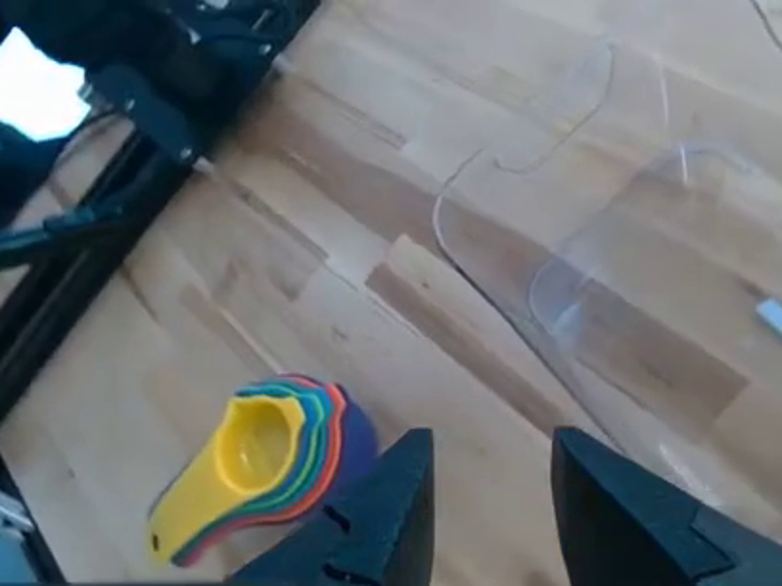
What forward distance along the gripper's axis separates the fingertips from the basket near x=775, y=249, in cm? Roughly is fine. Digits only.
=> 23
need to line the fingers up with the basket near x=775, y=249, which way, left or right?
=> right
